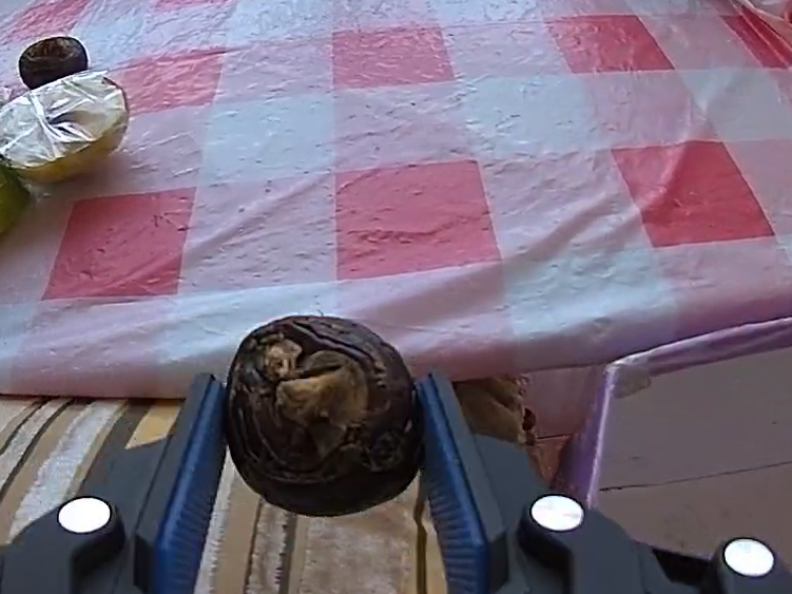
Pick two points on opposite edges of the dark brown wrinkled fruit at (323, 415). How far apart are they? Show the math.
Physical size ≈ 3.8 cm
Edge pixels: (323, 317), (323, 515)
Apparent size = 515 - 317 = 198 px
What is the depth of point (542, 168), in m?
0.248
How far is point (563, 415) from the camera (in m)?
0.202
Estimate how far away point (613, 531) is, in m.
0.073
